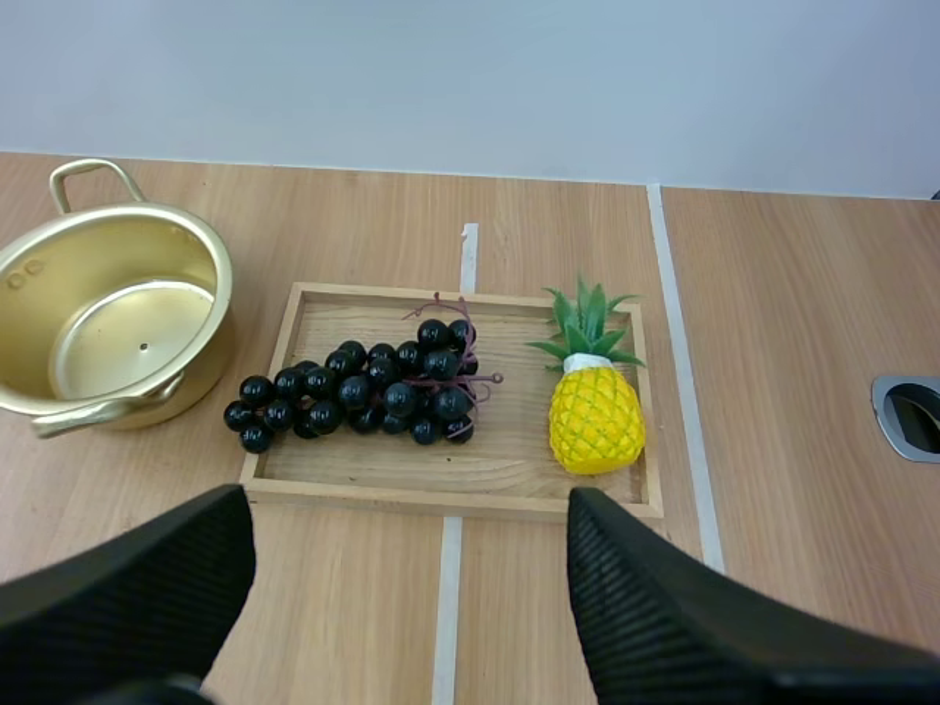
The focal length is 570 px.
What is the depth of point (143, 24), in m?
0.412
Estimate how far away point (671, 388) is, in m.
0.417
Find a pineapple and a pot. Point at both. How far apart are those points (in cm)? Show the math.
Pineapple: pixel (595, 417), depth ≈ 33.3 cm
Pot: pixel (115, 293), depth ≈ 42.7 cm
Gap in the image plane ≈ 35.1 cm
Depth gap = 42.7 - 33.3 = 9.4 cm
Total distance = √(gap in the image plane² + depth gap²) = √(35.1² + 9.4²) = 36.3 cm
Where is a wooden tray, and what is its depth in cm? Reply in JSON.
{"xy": [507, 476], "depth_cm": 37.3}
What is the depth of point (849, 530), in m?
0.369
